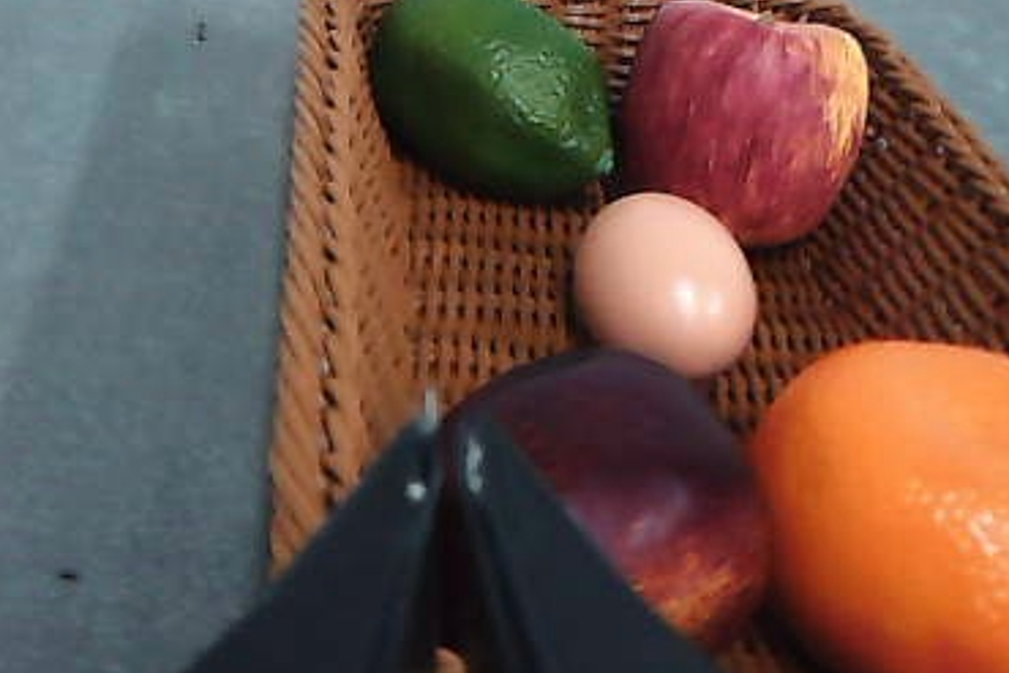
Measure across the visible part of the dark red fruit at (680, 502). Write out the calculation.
Real size ≈ 5.4 cm
Edge pixels: (544, 364), (766, 590)
Apparent size = √((766 − 544)² + (590 − 364)²) = 317 px
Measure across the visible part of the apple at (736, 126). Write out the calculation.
Real size ≈ 6.8 cm
Edge pixels: (622, 103), (857, 151)
Apparent size = √((857 − 622)² + (151 − 103)²) = 240 px
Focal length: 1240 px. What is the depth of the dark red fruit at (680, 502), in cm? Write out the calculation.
Depth = focal length × real size ÷ apparent size = 1240 × 5.4 ÷ 317 = 21.1 cm
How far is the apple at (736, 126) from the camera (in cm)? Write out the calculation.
Depth = focal length × real size ÷ apparent size = 1240 × 6.8 ÷ 240 = 35.1 cm
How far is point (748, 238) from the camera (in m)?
0.360
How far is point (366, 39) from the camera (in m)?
0.390
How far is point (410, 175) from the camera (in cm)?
38.2
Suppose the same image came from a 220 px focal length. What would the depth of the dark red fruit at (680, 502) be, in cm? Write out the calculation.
Depth = focal length × real size ÷ apparent size = 220 × 5.4 ÷ 317 = 3.7 cm
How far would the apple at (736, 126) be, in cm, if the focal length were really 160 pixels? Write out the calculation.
Depth = focal length × real size ÷ apparent size = 160 × 6.8 ÷ 240 = 4.5 cm
